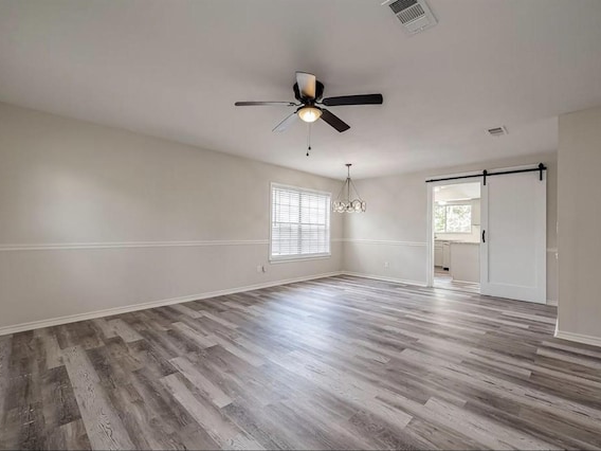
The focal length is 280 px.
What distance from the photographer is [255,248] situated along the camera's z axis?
5.77 metres

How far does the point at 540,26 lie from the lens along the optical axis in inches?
73.0

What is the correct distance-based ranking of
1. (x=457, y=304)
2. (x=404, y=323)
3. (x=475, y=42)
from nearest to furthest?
(x=475, y=42) < (x=404, y=323) < (x=457, y=304)

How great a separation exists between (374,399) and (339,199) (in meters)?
6.02

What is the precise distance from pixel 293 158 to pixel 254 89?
8.67 feet

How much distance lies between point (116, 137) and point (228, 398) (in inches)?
154

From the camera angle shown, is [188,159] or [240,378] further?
[188,159]

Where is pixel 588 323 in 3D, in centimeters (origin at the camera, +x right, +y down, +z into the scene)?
(328, 111, 297)

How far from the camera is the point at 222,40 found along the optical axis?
85.5 inches

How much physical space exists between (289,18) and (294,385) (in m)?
2.72

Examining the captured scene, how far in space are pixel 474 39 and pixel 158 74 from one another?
273 centimetres

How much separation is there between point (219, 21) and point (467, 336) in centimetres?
393

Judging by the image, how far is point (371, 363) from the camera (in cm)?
254

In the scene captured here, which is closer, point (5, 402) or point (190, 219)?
point (5, 402)

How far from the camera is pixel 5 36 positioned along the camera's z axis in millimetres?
2249

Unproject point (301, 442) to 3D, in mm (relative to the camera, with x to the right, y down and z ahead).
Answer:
(8, 1262, 1617)

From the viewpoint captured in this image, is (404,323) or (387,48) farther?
(404,323)

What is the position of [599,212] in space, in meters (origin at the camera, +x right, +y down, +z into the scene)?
(3.37, -0.15, 2.94)

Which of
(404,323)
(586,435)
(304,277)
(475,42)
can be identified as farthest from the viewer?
(304,277)

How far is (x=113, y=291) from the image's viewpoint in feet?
13.5

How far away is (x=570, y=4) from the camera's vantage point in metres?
1.66

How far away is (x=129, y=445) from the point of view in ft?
5.36

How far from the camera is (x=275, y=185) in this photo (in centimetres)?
614
